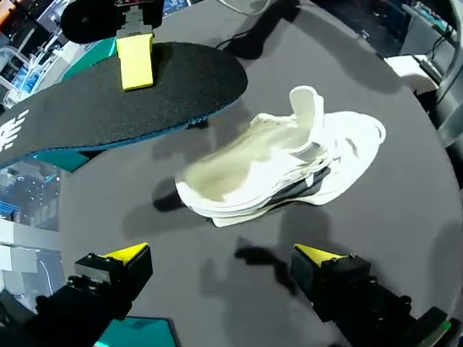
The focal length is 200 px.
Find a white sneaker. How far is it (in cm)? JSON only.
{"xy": [280, 150], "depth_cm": 25.8}
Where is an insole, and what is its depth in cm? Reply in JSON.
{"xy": [84, 113], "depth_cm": 9.4}
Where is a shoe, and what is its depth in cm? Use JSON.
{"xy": [359, 134], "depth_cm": 21.3}
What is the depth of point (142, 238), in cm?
31.8
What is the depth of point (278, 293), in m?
0.240
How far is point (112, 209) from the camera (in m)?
0.355
